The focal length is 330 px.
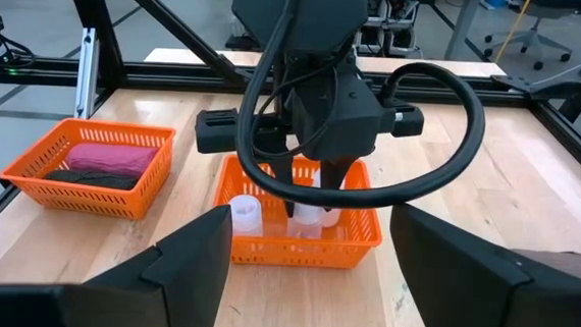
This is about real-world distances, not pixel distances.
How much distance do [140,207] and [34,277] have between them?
111mm

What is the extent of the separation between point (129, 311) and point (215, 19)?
126.84 inches

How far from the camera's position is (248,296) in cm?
29.5

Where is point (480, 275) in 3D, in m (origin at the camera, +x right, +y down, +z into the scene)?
(0.038, 0.022, 0.067)

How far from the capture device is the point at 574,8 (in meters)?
2.423

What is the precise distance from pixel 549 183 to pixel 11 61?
879mm

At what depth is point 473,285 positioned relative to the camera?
0.069 m

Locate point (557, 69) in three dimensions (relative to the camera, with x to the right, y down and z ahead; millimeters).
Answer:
(2048, -723, 2599)

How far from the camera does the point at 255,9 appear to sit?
0.492ft

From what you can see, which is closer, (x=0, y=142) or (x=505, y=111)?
(x=505, y=111)

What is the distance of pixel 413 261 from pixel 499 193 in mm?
383

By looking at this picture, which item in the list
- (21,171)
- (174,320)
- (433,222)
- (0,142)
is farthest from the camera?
(0,142)

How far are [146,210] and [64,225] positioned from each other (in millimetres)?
87

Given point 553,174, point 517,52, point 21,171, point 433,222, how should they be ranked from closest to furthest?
point 433,222, point 21,171, point 553,174, point 517,52

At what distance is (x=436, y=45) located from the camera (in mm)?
2820

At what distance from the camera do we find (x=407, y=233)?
0.312 feet

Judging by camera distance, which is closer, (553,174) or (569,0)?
(553,174)

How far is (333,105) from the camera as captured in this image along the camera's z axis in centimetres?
19.2

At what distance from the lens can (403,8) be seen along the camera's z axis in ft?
6.355

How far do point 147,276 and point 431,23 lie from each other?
371.4 cm

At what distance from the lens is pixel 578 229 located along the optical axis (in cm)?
36.8

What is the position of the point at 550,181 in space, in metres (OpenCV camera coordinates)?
(0.327, 0.023, 0.425)

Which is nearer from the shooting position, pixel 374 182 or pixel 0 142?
pixel 374 182
